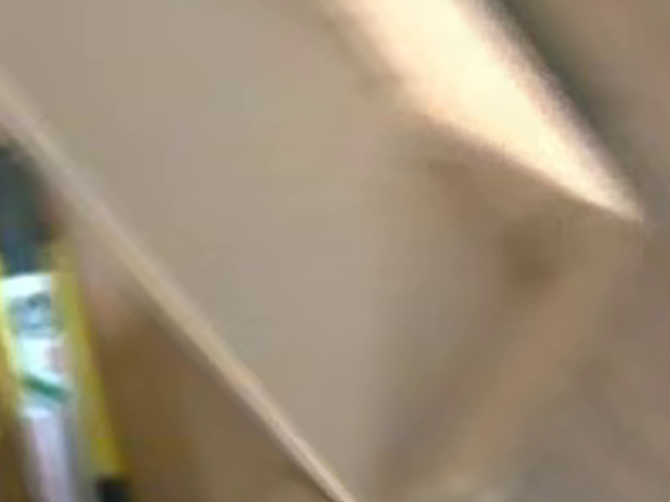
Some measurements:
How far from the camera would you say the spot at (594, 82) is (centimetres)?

About 40.3 cm

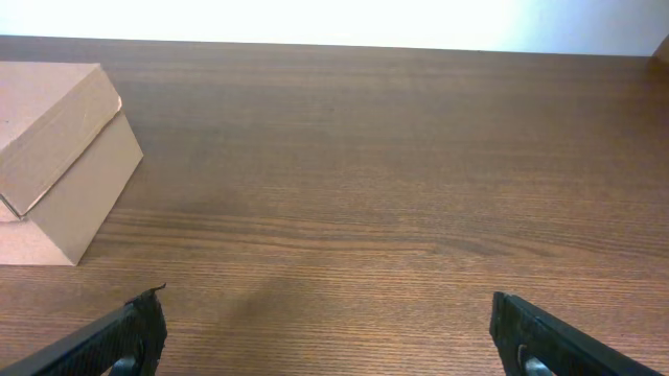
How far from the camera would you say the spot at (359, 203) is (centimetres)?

About 31.2 cm

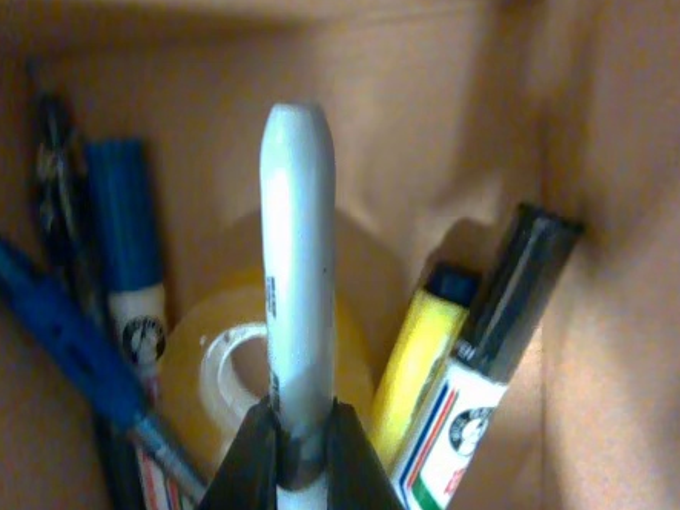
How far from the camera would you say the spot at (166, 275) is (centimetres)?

About 13.7 cm

